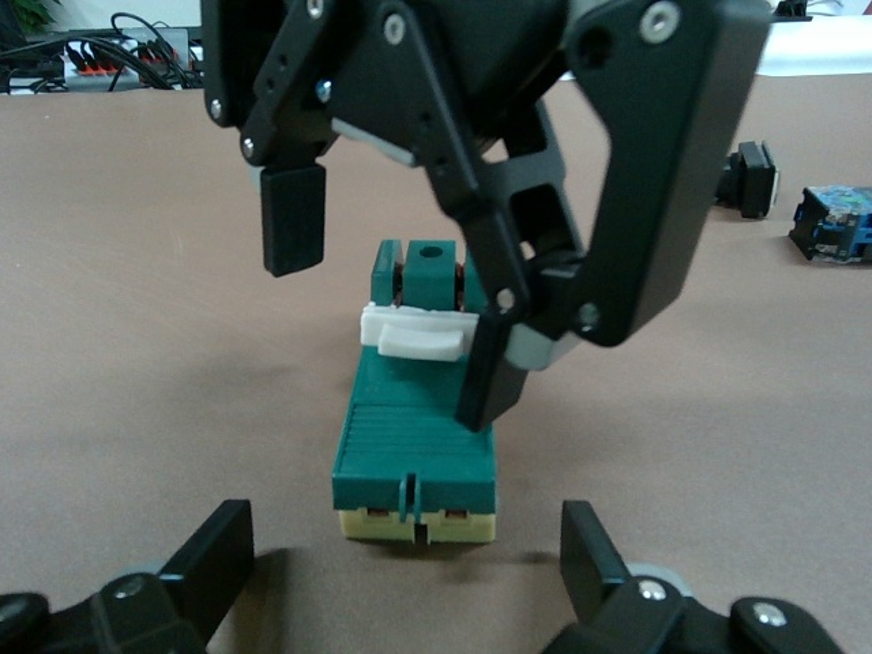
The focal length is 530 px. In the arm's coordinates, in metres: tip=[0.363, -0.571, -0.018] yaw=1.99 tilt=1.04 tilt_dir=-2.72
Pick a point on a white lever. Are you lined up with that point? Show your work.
White lever: pixel (414, 334)
Going straight down, the gripper lands at: (407, 532)
Offset right in the image ≈ 0.005 m
Offset up in the image ≈ 0.025 m
Image right, in the arm's axes = (cos(yaw), sin(yaw)) = (cos(1.99), sin(1.99)) = (-0.407, 0.913)
Image up, in the arm's axes = (-sin(yaw), cos(yaw)) = (-0.913, -0.407)
Move = offset right × image right + offset up × image up = 0.005 × (-0.407, 0.913) + 0.025 × (-0.913, -0.407) = (-0.025, -0.006) m
New position = tip + move = (0.363, -0.571) + (-0.025, -0.006) = (0.338, -0.577) m
Length of the move = √((-0.025)² + (-0.006)²) = 0.026 m
Lined up (within 0.02 m)? 0.026 ≥ 0.02, so no
